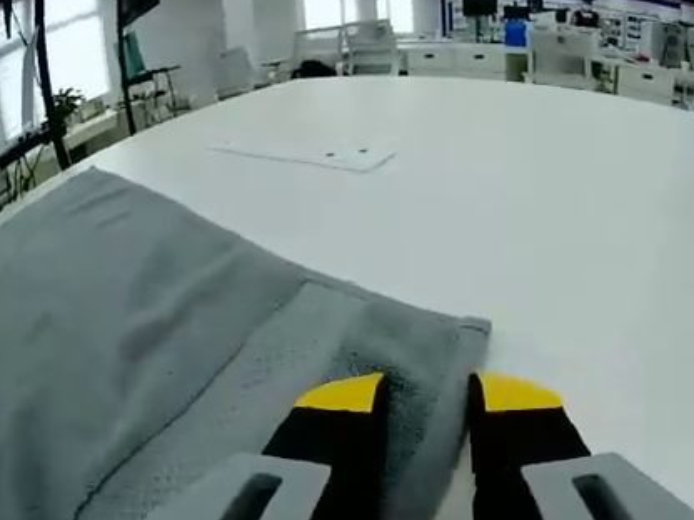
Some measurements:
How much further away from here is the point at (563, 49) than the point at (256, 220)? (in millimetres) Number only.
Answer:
1485
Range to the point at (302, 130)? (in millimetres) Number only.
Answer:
460
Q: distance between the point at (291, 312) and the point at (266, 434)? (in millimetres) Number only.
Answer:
65
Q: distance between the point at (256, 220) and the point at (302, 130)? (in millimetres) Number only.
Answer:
250
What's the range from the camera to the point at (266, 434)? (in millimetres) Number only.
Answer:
118
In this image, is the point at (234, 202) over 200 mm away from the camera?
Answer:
yes
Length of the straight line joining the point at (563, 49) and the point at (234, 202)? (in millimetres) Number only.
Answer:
2508
